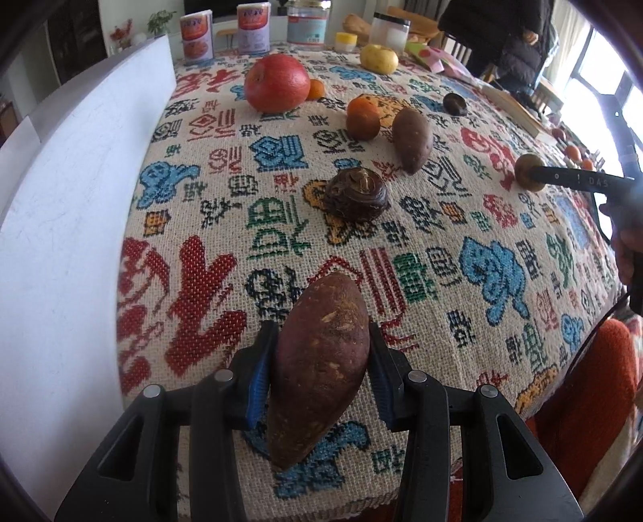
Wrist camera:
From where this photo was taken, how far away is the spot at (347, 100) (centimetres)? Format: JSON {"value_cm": 24.7}
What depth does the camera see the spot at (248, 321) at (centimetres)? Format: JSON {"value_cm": 12.4}
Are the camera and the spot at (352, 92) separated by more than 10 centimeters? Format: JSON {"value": true}
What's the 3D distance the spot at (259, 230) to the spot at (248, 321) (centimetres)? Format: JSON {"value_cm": 5.8}
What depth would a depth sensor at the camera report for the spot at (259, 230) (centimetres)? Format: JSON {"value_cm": 15.1}
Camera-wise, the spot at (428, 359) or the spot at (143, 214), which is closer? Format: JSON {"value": "spot at (428, 359)"}
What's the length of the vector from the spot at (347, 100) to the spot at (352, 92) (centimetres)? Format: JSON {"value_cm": 3.2}
